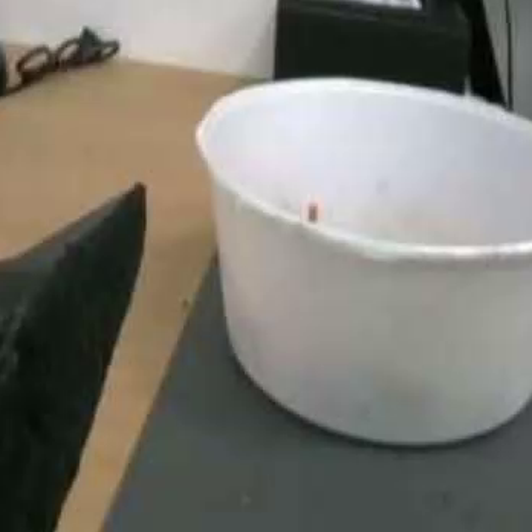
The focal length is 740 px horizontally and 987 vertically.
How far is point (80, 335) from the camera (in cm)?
10.7
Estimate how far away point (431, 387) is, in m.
0.366
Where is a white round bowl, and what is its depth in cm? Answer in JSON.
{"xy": [396, 312], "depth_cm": 34.4}
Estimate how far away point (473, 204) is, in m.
0.517
